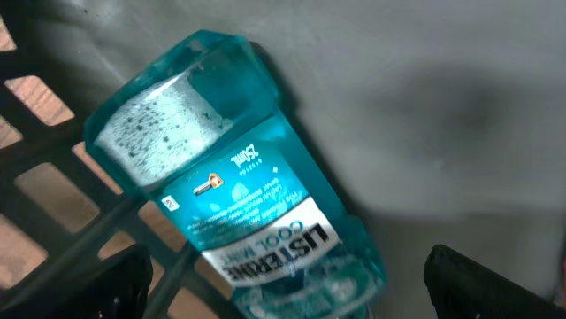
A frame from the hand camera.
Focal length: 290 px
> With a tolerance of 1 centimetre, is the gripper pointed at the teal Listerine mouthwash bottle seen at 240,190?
no
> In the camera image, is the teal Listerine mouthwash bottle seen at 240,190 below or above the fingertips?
above
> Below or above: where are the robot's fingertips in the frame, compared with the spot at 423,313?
above
